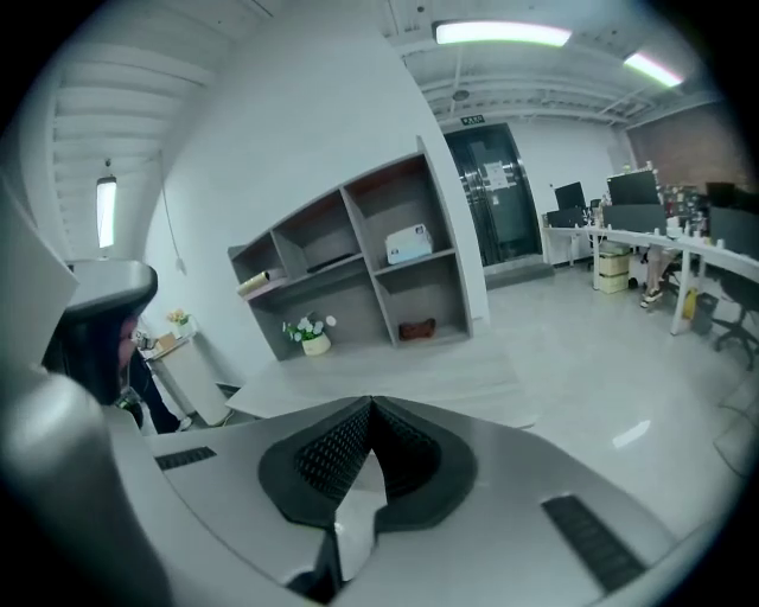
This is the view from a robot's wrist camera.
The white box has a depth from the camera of 49.2 cm.
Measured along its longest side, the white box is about 13.6 cm.
